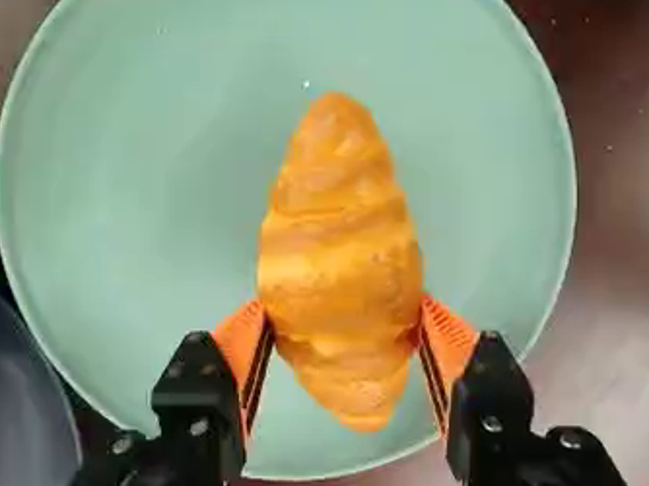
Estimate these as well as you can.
(1) Keeping the orange-brown croissant where it is, which way must the round green plate at pixel 162,90 be moved to reach it, right or left? Answer in JSON.
Solution: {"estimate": "right"}
(2) Is the 13 centimeters opening of the gripper wide enough for the orange-brown croissant? Answer in JSON.
Solution: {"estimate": true}
(3) As the frame is displayed, does the round green plate at pixel 162,90 sit down or up from the orange-brown croissant? Answer in JSON.
Solution: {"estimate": "up"}
